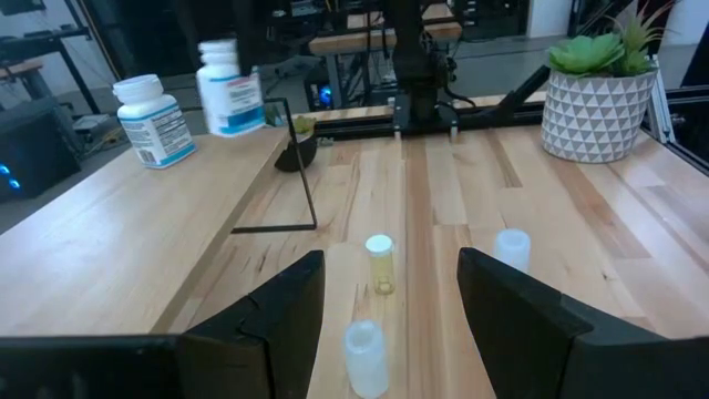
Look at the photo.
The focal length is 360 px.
**Question:** TCP to the blue-banded label at pixel (230, 85), side/vertical/depth components?
**Answer:** Left by 5.0 inches, up by 1.8 inches and forward by 9.7 inches

